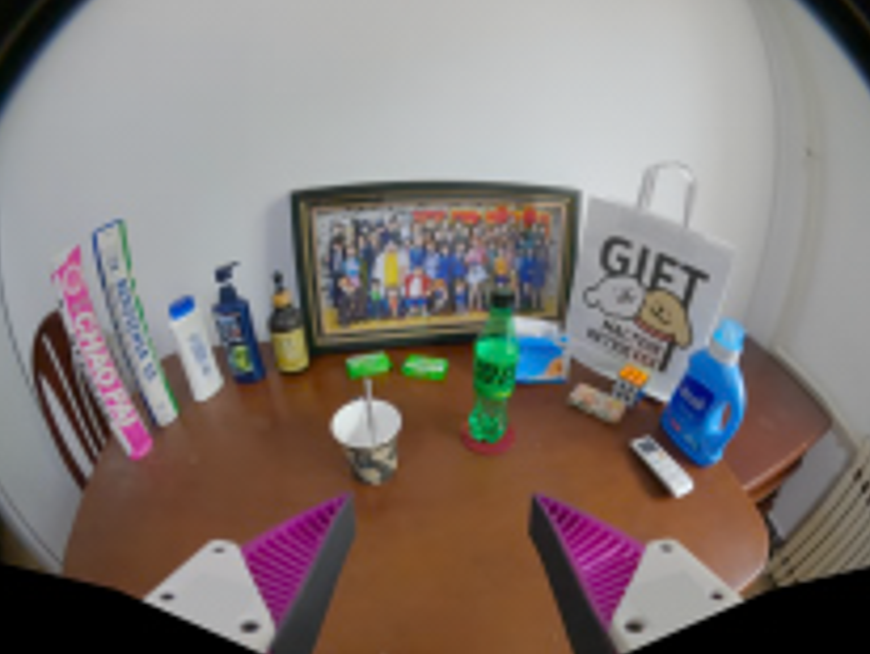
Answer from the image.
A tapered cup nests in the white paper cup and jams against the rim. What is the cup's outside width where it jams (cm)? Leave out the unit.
8.6
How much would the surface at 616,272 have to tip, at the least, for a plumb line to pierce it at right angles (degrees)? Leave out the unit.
88
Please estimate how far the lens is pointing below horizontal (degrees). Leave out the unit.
28
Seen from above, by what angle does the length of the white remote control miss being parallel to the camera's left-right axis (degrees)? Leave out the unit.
74
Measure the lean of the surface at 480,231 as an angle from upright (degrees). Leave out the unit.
13
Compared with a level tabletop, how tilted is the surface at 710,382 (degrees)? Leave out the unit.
86
